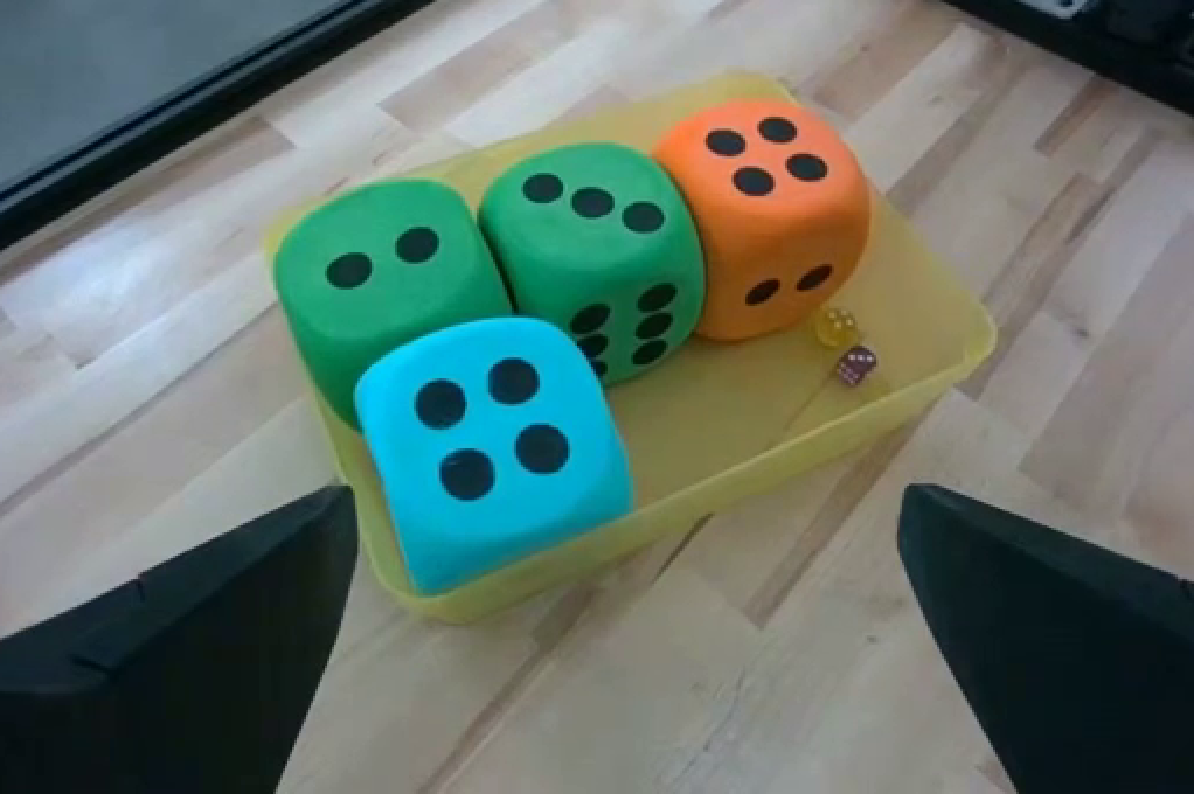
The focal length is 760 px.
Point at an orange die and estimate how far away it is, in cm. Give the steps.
Position in the image: (758, 162)
Edges: (745, 101), (798, 322)
Size in the image = √((798 − 745)² + (322 − 101)²) = 227 px
True size ≈ 10.2 cm
Distance = focal length × true size ÷ size in the image = 760 × 10.2 ÷ 227 = 34.1 cm
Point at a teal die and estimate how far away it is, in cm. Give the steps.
Position in the image: (489, 428)
Edges: (455, 328), (529, 552)
Size in the image = √((529 − 455)² + (552 − 328)²) = 236 px
True size ≈ 7.9 cm
Distance = focal length × true size ÷ size in the image = 760 × 7.9 ÷ 236 = 25.4 cm
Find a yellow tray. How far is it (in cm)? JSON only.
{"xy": [741, 412], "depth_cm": 34.7}
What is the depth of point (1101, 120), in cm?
45.3
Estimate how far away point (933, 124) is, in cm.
44.9
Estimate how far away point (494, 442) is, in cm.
24.1
